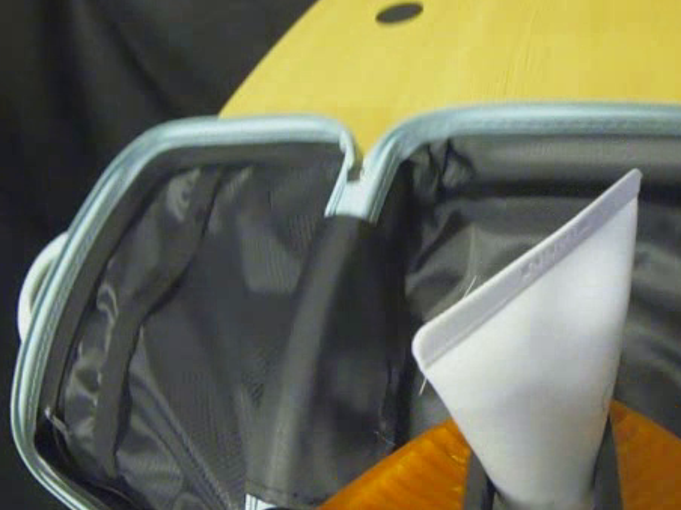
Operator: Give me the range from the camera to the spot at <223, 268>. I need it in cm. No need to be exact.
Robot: 30 centimeters
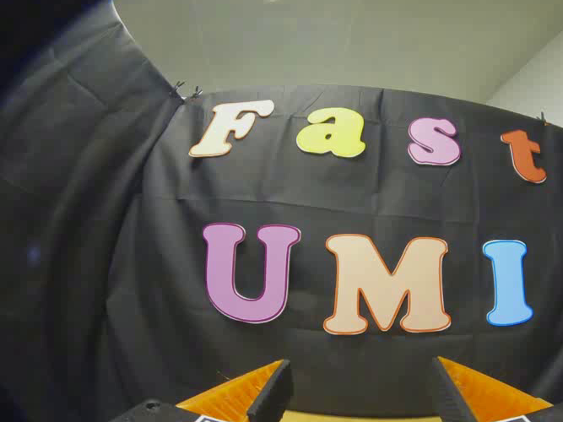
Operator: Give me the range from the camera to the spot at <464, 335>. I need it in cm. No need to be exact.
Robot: 51 centimeters
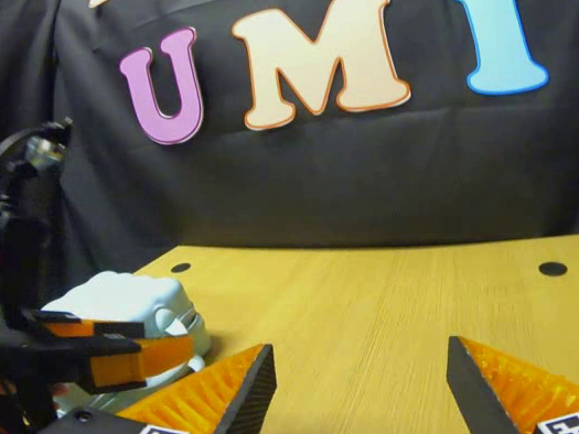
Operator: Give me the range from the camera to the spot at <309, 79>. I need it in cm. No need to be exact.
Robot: 73 centimeters
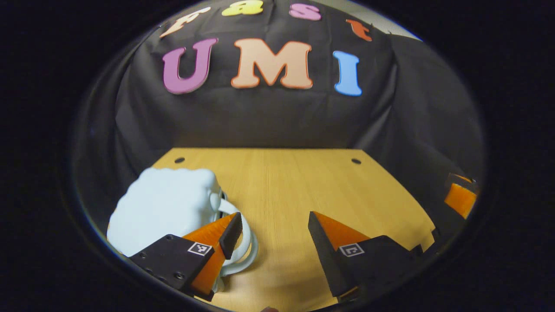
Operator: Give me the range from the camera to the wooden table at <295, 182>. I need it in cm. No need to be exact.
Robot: 44 centimeters
